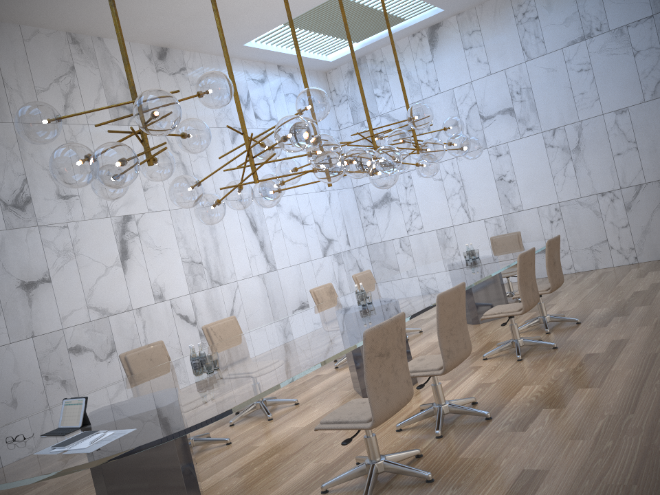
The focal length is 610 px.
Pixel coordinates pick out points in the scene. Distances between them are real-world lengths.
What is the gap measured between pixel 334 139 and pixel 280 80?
7194mm

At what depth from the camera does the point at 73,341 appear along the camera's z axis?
7265 millimetres

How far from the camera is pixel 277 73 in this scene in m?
11.5

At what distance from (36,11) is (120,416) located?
5773 millimetres

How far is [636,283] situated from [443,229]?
4.14 metres

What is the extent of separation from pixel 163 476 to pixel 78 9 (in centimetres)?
612

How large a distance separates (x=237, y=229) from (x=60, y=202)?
3006 mm

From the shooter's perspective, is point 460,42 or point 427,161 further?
point 460,42

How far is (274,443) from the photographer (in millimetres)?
5073

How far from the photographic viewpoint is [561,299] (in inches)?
333

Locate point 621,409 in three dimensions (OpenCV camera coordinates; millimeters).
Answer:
(1928, 1072, 4056)

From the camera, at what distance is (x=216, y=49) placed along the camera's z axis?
9.91 m

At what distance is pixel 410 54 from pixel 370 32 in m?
0.93

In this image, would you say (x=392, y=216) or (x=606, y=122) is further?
(x=392, y=216)

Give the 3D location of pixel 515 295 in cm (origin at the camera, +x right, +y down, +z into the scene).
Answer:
(211, 54, 692)

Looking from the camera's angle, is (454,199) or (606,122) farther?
(454,199)

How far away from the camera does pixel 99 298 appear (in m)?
7.64

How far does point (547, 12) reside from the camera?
33.5 ft

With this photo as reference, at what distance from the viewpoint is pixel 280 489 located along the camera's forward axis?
160 inches

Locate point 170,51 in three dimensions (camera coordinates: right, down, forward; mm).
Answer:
(-2459, -3023, 9387)

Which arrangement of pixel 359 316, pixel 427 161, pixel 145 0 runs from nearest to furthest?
1. pixel 359 316
2. pixel 427 161
3. pixel 145 0

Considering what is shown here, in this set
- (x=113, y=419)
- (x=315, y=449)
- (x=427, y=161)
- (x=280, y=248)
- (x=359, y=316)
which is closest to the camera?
(x=113, y=419)

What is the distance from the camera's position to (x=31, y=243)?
7064 millimetres
